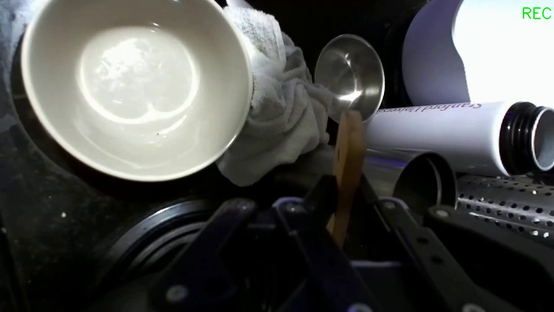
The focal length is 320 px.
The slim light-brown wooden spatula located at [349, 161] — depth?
The slim light-brown wooden spatula located at [349, 161] is at a depth of 0.137 meters.

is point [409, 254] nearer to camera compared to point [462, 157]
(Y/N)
Y.

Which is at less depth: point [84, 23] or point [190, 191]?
Of point [84, 23] and point [190, 191], nearest the camera position is point [84, 23].

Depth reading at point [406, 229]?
The z-distance from the camera to point [406, 229] is 0.103 meters.

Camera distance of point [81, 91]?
The camera sees point [81, 91] at a depth of 0.270 meters.

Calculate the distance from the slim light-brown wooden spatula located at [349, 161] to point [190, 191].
The estimated distance from point [190, 191] to the slim light-brown wooden spatula located at [349, 161] is 0.246 meters.

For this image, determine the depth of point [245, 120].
From the viewpoint of this photo, point [245, 120] is 0.273 meters away.

